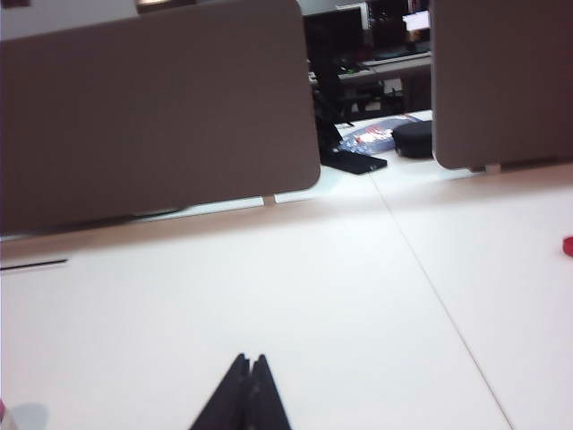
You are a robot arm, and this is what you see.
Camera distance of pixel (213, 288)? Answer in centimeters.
I'd estimate 50.2 centimeters.
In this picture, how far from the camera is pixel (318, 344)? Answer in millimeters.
Roughly 378 millimeters from the viewpoint.
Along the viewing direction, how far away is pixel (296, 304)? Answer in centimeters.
44.3 centimeters, roughly.
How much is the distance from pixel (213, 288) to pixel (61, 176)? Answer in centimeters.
My estimate is 42.5 centimeters.
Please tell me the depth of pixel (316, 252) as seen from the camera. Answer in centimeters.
About 54.9 centimeters from the camera.
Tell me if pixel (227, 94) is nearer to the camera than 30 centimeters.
No.
